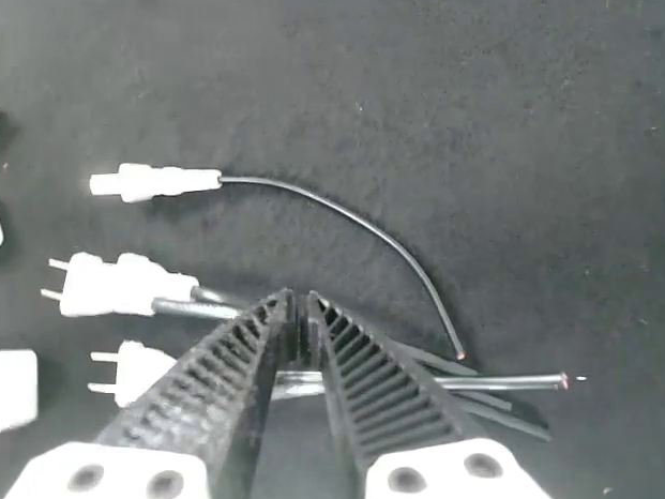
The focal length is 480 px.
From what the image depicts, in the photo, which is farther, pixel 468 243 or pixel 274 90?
pixel 274 90

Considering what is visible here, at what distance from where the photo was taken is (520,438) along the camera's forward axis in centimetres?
17.5

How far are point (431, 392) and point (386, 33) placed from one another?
0.537ft

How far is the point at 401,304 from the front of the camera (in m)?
0.188

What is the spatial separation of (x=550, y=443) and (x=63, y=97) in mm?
256

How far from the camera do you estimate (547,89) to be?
18.9 cm

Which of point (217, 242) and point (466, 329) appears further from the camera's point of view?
point (217, 242)

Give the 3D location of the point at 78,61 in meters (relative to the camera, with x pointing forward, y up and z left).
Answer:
(0.233, 0.091, 0.123)

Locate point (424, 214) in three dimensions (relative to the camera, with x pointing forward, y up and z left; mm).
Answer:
(191, 14, -36)

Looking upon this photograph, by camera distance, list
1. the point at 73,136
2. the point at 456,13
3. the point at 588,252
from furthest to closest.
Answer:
the point at 73,136
the point at 456,13
the point at 588,252

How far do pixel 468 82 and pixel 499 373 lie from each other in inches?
4.47

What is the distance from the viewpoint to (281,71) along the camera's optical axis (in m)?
0.212

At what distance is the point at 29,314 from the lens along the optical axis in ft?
0.720

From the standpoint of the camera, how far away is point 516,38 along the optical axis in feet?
0.638

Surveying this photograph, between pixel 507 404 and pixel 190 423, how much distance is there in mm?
128

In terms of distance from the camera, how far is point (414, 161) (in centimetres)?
19.5

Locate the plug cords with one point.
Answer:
(197, 307)

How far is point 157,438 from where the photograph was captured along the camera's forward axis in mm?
81
